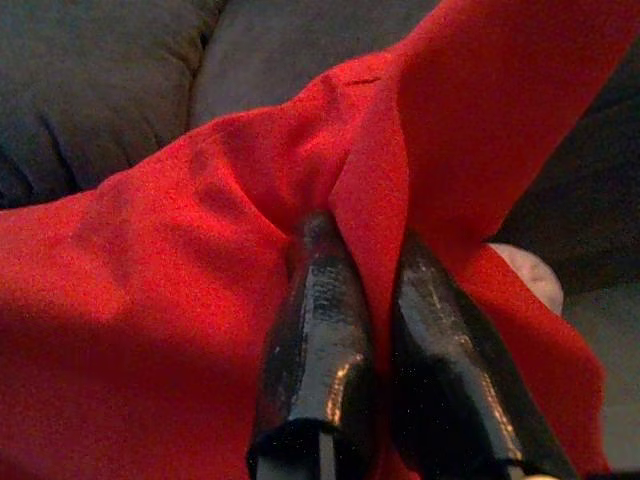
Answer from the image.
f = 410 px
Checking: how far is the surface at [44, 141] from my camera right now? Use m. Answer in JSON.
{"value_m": 0.238}
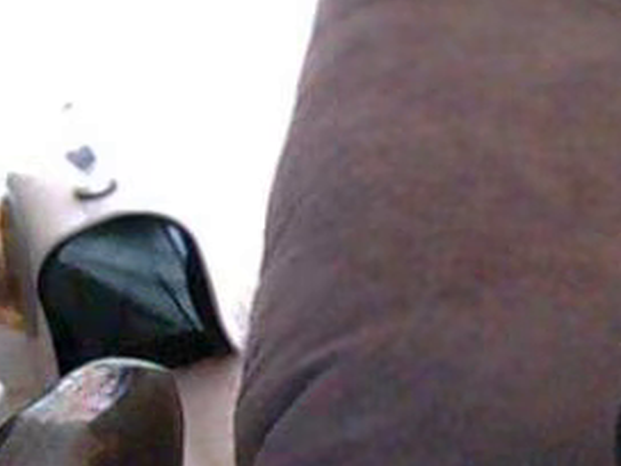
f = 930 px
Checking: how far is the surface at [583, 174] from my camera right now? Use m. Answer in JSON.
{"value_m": 0.349}
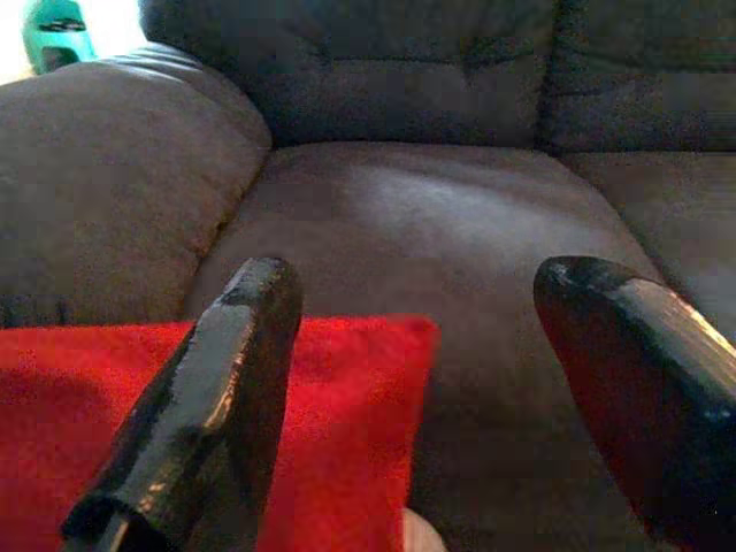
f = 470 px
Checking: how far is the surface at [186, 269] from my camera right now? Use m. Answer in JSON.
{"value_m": 0.408}
